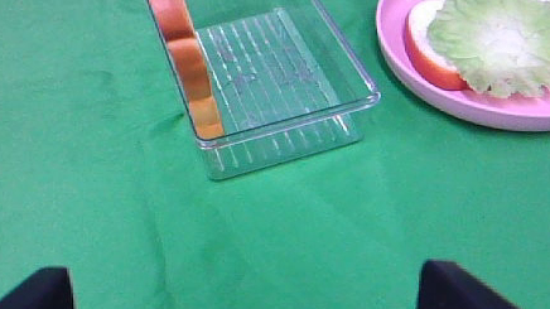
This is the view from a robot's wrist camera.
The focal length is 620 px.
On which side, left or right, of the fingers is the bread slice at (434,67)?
right

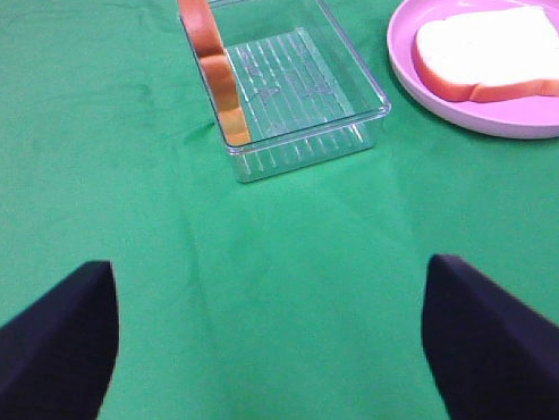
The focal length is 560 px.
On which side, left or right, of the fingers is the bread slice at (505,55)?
right

